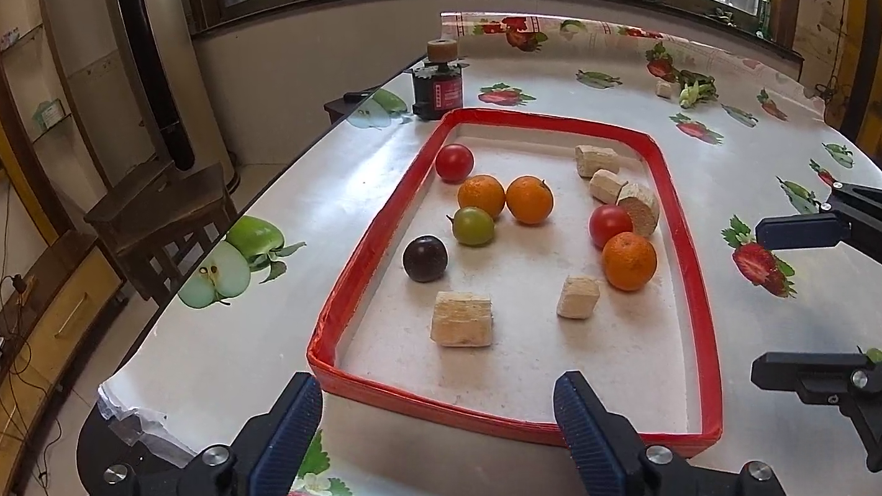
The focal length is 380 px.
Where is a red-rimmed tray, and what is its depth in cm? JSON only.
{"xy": [366, 254], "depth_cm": 22.9}
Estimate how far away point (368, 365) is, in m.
0.202
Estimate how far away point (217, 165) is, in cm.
104.5
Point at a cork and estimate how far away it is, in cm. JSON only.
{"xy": [441, 51], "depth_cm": 36.8}
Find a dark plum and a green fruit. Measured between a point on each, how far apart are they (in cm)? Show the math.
Dark plum: pixel (425, 258), depth ≈ 23.0 cm
Green fruit: pixel (473, 226), depth ≈ 25.0 cm
Gap across the image ≈ 3.8 cm
Depth gap = 25.0 - 23.0 = 2.0 cm
Total distance = √(gap across the image² + depth gap²) = √(3.8² + 2.0²) = 4.3 cm
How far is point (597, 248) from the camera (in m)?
0.253
